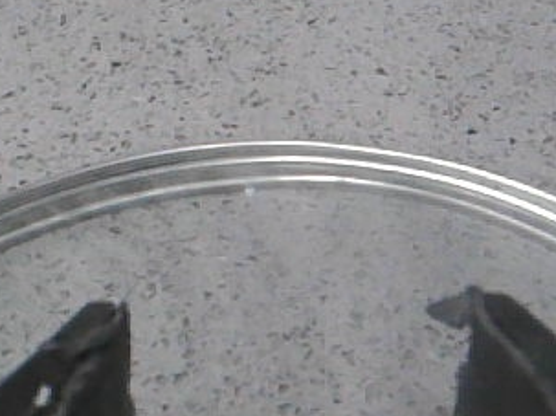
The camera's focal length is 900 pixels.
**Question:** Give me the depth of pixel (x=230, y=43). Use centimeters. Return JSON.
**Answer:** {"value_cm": 26.6}

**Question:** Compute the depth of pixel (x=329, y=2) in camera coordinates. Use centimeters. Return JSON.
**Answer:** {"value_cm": 27.9}

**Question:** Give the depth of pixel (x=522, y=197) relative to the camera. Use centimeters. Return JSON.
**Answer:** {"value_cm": 22.7}

